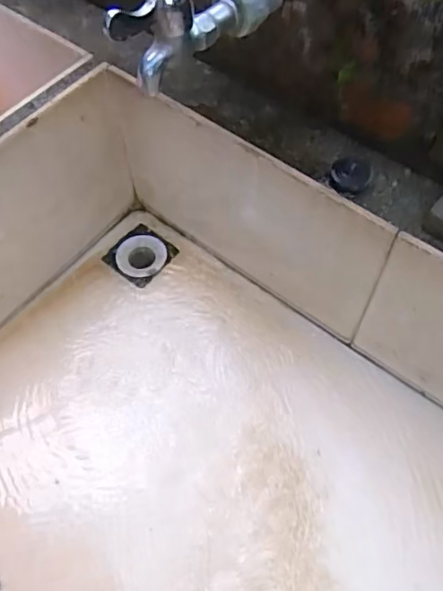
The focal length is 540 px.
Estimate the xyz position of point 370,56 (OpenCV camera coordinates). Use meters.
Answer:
(0.118, -0.189, 0.427)

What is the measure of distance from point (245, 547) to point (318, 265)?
0.901 feet

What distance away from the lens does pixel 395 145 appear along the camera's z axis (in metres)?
0.471

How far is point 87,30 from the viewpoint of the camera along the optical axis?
58.1 cm

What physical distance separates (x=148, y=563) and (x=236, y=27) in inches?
18.31

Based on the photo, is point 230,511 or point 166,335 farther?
point 166,335

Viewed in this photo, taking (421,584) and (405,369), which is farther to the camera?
(405,369)

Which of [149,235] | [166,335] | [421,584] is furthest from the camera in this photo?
[149,235]

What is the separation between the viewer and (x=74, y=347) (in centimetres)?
60.8

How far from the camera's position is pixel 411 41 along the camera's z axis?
39.5cm

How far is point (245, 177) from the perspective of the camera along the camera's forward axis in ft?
1.706

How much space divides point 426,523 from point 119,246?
1.498ft

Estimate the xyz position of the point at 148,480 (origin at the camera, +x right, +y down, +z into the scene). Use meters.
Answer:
(-0.072, 0.182, 0.532)

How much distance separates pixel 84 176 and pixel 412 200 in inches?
14.49

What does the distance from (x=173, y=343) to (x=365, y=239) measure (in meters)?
0.254

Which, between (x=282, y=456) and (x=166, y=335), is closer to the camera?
(x=282, y=456)

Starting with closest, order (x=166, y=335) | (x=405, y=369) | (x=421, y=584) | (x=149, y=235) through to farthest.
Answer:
(x=421, y=584) < (x=405, y=369) < (x=166, y=335) < (x=149, y=235)

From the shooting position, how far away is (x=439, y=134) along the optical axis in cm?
43.5

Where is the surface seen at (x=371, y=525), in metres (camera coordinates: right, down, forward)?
(0.141, 0.217, 0.501)

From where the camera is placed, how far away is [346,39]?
0.429 metres

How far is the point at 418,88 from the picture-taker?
41.8 cm

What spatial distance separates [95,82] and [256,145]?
18.1cm

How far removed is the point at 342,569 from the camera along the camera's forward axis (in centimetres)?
48.6
